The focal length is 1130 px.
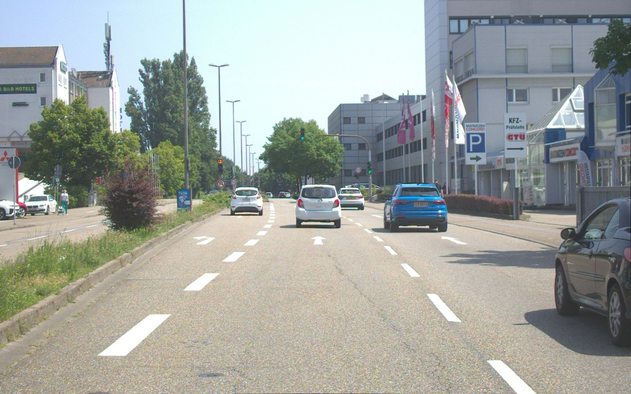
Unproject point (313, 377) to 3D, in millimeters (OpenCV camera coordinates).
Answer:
(2, 1501, 9237)

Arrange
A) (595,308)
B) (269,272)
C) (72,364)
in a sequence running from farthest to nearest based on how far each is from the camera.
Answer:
(269,272), (595,308), (72,364)

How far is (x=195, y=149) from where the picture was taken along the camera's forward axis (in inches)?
1792

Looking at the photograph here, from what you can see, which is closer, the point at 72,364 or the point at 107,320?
the point at 72,364

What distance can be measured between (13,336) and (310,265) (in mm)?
11925

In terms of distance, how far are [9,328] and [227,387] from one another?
10.6 feet

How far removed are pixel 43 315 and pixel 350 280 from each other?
731 centimetres

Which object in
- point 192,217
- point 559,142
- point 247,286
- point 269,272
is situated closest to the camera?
point 247,286

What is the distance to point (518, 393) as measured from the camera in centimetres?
859

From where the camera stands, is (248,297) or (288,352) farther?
(248,297)

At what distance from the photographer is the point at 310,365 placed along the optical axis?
9.95m

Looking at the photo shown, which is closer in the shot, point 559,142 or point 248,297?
point 248,297

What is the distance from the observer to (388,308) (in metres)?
14.5

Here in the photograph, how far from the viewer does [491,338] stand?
1154 cm

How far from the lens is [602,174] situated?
59024 mm

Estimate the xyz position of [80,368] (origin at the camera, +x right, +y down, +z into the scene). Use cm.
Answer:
(-201, 151, 972)

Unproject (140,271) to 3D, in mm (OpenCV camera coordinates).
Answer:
(-3141, 1419, 20446)

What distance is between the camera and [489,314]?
13.8 meters

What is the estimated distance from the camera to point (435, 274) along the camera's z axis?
65.6ft

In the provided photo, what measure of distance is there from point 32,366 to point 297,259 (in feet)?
47.1

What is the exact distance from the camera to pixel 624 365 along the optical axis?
387 inches

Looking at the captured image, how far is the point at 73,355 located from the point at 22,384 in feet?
4.97

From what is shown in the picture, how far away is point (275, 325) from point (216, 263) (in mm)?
10113
